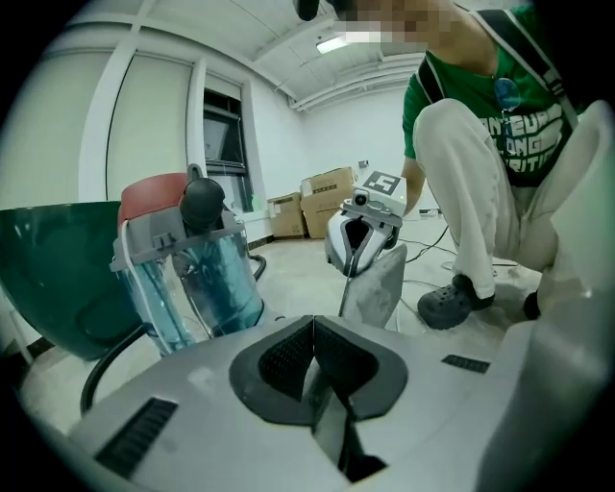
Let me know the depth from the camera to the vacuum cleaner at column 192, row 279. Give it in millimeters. 191 millimeters
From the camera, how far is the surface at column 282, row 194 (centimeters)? 208 centimeters
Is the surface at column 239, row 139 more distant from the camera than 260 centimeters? no
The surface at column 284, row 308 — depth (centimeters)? 52 centimeters
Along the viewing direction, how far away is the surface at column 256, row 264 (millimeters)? 1047 millimeters
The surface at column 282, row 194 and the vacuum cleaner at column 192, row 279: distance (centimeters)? 207 centimeters
